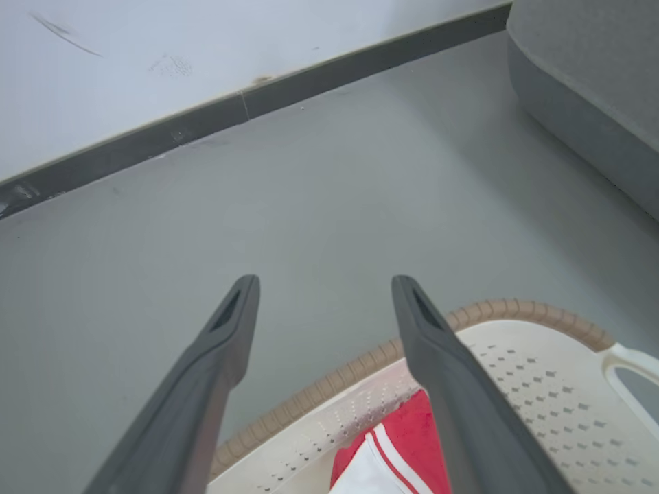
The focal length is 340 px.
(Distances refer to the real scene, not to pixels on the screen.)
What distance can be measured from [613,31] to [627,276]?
260 mm

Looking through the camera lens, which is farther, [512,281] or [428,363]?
[512,281]

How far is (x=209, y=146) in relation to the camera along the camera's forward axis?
1.653 ft

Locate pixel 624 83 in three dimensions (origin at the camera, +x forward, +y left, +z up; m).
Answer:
(0.304, -0.280, 0.156)

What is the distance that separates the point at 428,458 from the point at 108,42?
1.738 ft

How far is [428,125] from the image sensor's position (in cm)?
50.9

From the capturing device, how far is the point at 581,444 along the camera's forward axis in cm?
21.1

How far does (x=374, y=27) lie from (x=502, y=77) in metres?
0.23

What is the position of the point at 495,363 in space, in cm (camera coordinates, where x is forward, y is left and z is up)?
(23.2, -12.0, -8.5)

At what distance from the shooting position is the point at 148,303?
14.94 inches

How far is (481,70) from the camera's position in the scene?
0.57 meters

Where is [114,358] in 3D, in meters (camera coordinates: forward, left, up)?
(0.348, 0.232, -0.121)

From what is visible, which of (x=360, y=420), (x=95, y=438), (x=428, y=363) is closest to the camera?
(x=428, y=363)

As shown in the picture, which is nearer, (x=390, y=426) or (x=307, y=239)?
(x=390, y=426)

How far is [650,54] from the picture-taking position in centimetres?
27.5

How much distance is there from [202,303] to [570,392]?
348 millimetres

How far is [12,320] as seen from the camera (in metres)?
0.37

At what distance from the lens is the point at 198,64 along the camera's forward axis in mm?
439

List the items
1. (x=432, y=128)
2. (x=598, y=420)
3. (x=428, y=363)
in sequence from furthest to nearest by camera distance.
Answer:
(x=432, y=128) > (x=598, y=420) > (x=428, y=363)

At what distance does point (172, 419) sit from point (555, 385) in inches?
9.48

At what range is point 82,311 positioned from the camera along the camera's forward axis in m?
0.38

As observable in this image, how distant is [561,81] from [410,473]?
42.3 centimetres

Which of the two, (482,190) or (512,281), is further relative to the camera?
(482,190)
